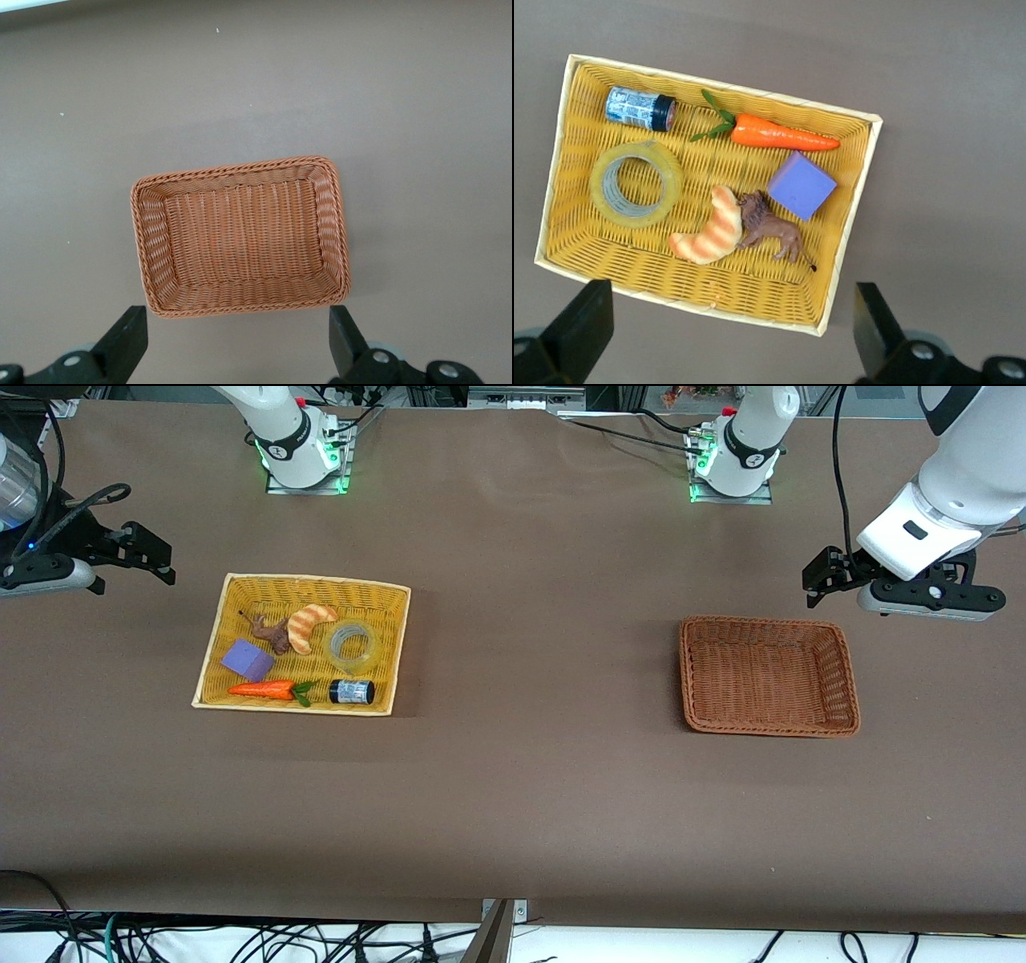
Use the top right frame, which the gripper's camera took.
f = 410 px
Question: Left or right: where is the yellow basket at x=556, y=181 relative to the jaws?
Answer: left

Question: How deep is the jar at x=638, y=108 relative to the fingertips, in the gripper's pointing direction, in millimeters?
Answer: 361 millimeters

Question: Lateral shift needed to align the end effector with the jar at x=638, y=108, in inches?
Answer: left: 5.6 inches

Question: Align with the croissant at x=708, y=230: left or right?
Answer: left

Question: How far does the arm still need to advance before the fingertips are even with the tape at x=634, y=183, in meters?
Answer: 0.412 meters

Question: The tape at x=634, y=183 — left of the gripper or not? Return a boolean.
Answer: true

